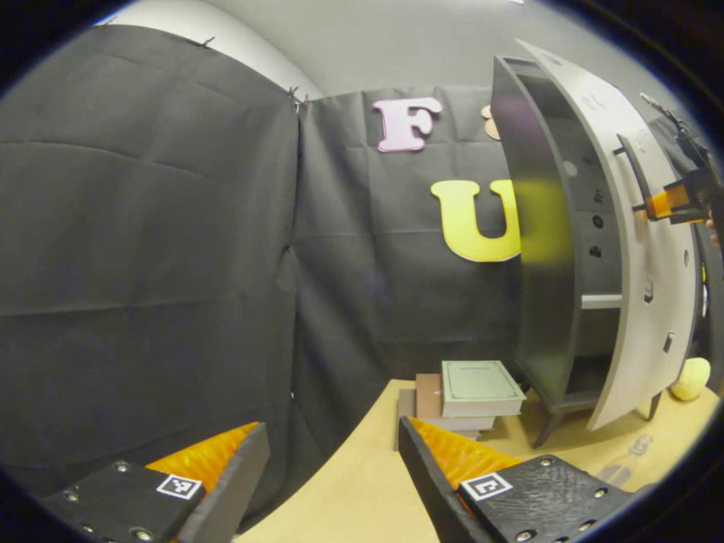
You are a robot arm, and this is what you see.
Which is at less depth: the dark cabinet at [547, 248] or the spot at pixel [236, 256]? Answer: The dark cabinet at [547, 248]
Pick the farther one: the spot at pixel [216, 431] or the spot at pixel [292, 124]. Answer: The spot at pixel [292, 124]
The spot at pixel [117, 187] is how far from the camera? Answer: 388 mm
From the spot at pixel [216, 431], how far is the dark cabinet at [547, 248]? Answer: 948 mm
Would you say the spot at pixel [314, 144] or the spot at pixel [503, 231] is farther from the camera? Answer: The spot at pixel [314, 144]
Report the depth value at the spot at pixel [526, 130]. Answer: 451 mm
